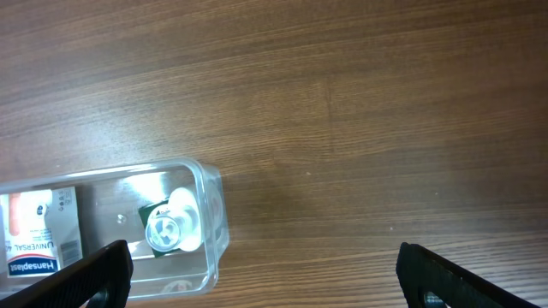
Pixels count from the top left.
Along the gripper's pointing direction, how far is the fingertip plane from the container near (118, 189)?
24.7 cm forward.
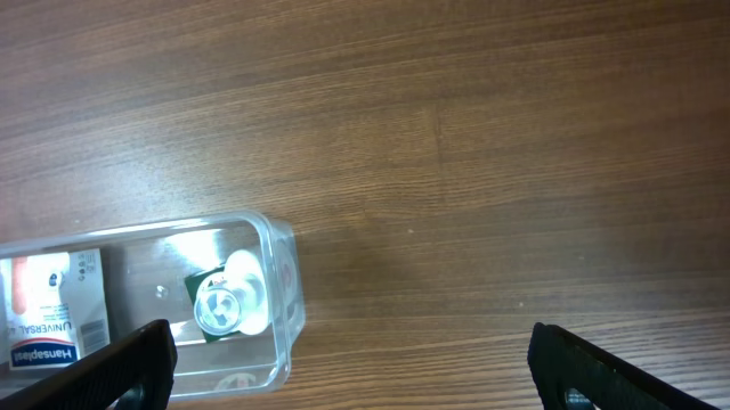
Along the gripper's pointing direction, how far is the fingertip plane from the container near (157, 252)?
24.7 cm forward.
